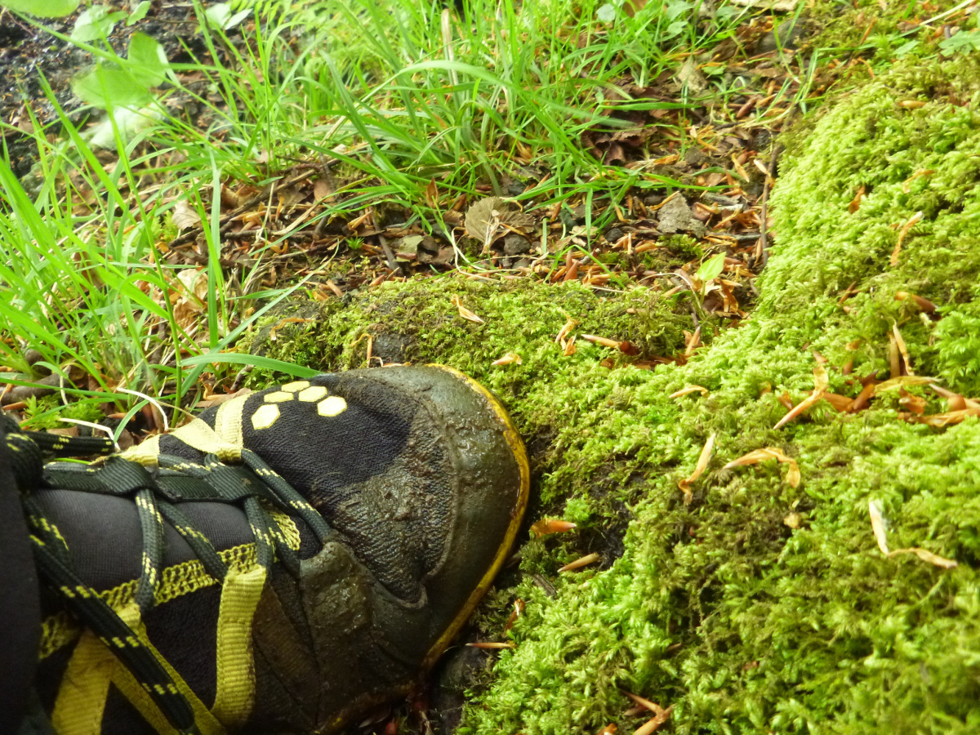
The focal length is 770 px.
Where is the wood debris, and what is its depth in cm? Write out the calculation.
Location: (697, 469)
Opposite edges: (684, 504), (714, 434)
Apparent span = √((714 − 684)² + (504 − 434)²) = 76 px
True span ≈ 2.0 cm
Depth = focal length × true span ÷ apparent span = 770 × 2.0 ÷ 76 = 20.3 cm
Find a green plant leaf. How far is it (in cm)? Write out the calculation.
Location: (251, 361)
Opposite edges: (182, 361), (318, 371)
Apparent span = √((318 − 182)² + (371 − 361)²) = 136 px
True span ≈ 4.9 cm
Depth = focal length × true span ÷ apparent span = 770 × 4.9 ÷ 136 = 27.7 cm
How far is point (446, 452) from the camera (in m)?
0.239
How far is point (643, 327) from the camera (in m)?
0.262
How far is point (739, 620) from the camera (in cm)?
17.1
